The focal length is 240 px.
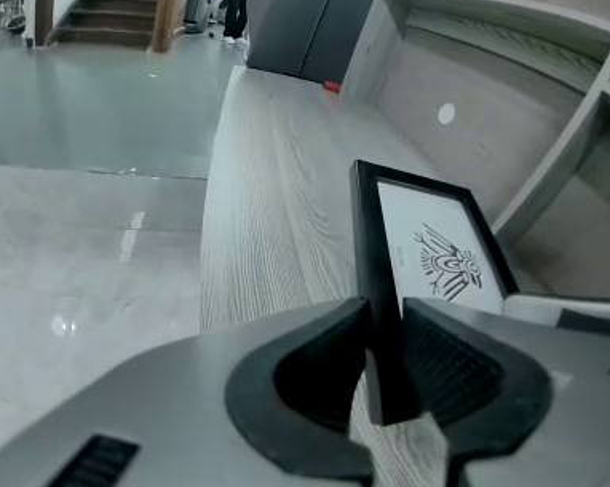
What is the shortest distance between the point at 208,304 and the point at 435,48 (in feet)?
2.193

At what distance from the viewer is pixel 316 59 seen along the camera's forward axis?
68.1 cm

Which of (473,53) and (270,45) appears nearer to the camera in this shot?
(473,53)

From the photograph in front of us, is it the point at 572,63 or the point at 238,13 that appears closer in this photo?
the point at 572,63

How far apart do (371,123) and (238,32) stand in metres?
3.485

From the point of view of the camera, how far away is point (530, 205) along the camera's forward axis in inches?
8.52

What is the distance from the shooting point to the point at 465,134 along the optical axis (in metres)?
0.379

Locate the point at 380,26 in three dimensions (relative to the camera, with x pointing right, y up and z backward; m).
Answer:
(0.174, 0.596, -0.471)

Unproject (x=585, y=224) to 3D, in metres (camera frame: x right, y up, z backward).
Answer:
(0.389, -0.002, -0.200)

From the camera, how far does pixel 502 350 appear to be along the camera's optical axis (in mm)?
54

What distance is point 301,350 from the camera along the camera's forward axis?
0.262 feet

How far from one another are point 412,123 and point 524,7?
16.07 inches

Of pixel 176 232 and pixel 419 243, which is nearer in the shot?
pixel 419 243

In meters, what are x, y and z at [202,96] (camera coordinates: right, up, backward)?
(-0.740, 0.911, -1.431)

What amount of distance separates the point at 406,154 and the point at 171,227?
3.391 feet

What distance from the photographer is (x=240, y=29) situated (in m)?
2.588

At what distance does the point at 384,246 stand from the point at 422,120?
1.720 feet

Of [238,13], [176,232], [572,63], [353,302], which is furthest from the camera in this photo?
[238,13]

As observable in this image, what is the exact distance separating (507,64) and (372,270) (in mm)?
470

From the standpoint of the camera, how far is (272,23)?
55.6 centimetres

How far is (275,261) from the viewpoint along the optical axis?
238 mm

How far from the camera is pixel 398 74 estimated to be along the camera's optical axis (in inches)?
21.42

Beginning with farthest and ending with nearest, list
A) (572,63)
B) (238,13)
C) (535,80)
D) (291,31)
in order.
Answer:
1. (238,13)
2. (291,31)
3. (535,80)
4. (572,63)
